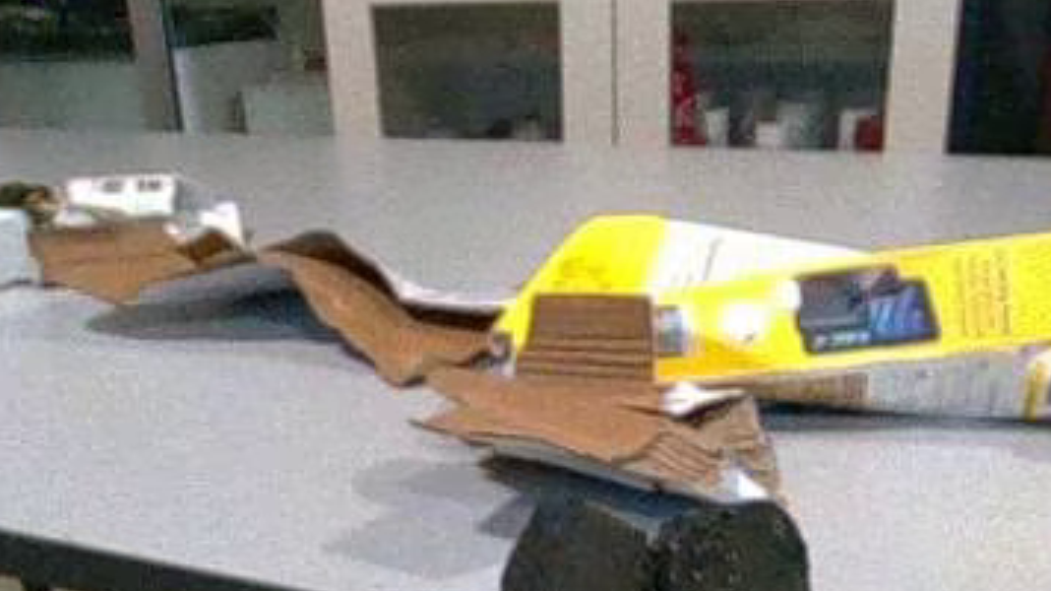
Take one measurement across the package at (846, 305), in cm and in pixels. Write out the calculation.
Real size ~ 4.9 cm
Edges: (845, 405), (848, 252)
Size in pixels = sqrt((848 - 845)**2 + (405 - 252)**2) = 153 px
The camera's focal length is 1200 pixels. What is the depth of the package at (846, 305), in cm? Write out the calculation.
Depth = focal length * real size / size in pixels = 1200 * 4.9 / 153 = 38.4 cm
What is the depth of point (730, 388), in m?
0.38
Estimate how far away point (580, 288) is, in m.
0.44
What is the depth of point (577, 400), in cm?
33.9
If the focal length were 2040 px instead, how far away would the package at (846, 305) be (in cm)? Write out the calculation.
Depth = focal length * real size / size in pixels = 2040 * 4.9 / 153 = 65.3 cm
